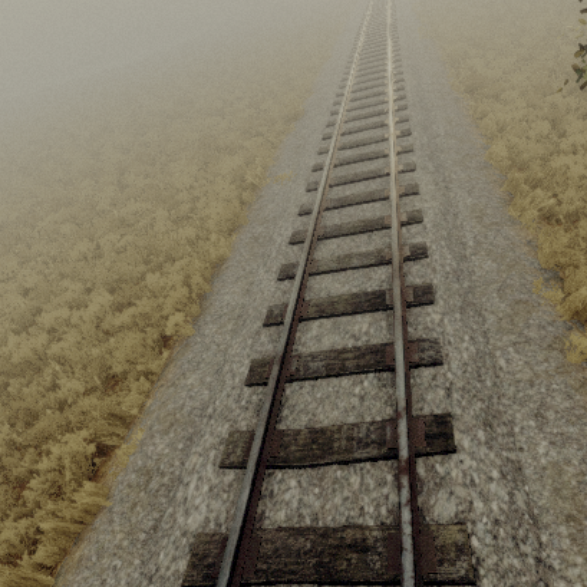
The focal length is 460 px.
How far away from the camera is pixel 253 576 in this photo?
4.32 meters

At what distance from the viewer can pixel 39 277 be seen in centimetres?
1163

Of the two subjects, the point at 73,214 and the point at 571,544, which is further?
the point at 73,214

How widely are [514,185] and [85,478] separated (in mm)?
8227

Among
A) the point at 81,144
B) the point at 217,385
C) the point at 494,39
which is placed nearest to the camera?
the point at 217,385

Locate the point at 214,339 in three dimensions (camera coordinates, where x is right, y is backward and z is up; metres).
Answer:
(-1.18, -7.36, -0.65)

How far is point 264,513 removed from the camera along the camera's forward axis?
4781mm

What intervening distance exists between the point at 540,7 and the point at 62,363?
24.2 m

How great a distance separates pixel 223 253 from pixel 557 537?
7.16m

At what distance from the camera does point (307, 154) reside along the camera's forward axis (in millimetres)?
12213

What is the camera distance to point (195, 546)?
15.5 ft

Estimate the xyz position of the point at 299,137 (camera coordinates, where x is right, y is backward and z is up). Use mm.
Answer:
(197, -13921, 4947)

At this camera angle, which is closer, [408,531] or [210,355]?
[408,531]

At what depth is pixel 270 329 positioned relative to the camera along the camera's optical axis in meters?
6.88

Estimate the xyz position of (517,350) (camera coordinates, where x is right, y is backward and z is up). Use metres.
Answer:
(2.66, -5.35, -0.66)

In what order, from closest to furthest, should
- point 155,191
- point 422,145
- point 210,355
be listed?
point 210,355
point 422,145
point 155,191

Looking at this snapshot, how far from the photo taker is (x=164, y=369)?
7.53 meters

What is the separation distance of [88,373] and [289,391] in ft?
12.9

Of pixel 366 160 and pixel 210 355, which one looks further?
pixel 366 160

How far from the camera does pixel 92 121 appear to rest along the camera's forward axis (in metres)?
27.9

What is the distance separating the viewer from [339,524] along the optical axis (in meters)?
4.45
